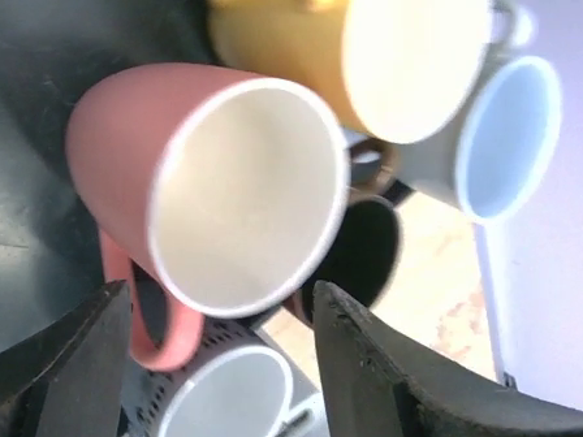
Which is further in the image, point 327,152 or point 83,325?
point 327,152

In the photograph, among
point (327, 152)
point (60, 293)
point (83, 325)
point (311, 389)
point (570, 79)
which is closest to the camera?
point (83, 325)

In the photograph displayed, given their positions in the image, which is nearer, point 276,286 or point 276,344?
point 276,286

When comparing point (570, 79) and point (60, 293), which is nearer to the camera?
point (60, 293)

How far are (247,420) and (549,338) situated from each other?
16.93 inches

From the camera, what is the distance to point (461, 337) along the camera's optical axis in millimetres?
558

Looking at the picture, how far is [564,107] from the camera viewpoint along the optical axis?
0.405m

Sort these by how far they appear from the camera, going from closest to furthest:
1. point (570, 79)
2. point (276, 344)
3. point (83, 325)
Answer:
point (83, 325), point (276, 344), point (570, 79)

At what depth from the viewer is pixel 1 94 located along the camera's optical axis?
0.707 ft

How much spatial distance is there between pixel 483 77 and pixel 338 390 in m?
0.201

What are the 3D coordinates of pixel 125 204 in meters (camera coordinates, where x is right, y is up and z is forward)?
(-0.053, 0.004, 0.175)

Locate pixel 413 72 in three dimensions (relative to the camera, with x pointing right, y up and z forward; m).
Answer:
(0.045, 0.055, 0.219)

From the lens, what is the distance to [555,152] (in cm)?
43.5

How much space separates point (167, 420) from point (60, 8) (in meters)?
0.170

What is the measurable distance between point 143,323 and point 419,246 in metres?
0.280

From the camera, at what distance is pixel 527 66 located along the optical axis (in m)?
0.291

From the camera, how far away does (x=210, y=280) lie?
0.202 meters

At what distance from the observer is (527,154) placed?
325 millimetres

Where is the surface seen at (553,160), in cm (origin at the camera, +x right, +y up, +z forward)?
(19.1, 4.2, 44.0)

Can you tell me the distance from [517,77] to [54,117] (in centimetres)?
22.6

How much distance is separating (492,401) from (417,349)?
0.026 meters

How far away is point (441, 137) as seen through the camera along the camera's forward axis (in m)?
0.280

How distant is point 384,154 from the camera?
0.275 m
